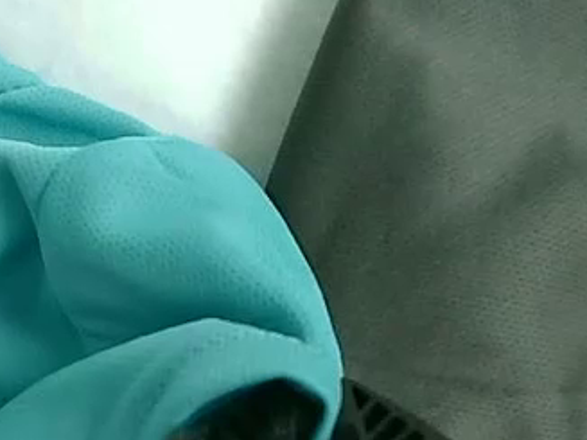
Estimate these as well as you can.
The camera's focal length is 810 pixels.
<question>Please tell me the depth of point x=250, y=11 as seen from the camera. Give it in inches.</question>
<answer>Roughly 7.9 inches</answer>
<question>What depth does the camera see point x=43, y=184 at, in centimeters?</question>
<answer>Roughly 15.8 centimeters</answer>
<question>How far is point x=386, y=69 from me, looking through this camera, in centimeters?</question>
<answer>Roughly 16.9 centimeters</answer>
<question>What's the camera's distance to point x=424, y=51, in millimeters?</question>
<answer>Roughly 171 millimeters</answer>
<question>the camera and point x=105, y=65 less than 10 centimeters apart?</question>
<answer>No</answer>
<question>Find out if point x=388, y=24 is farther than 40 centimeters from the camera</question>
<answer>No</answer>
